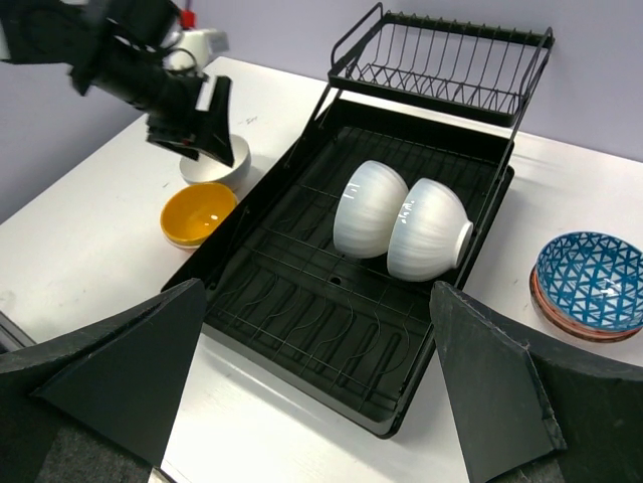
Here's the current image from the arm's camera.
How far away along the pointing direction is the dish rack located at (x=323, y=317) from the gripper fingertips? [mm] 159 millimetres.
Distance-wise, which is closer to the fingertips: the white bowl located at (x=376, y=191) or the blue bowl located at (x=590, y=272)? The white bowl.
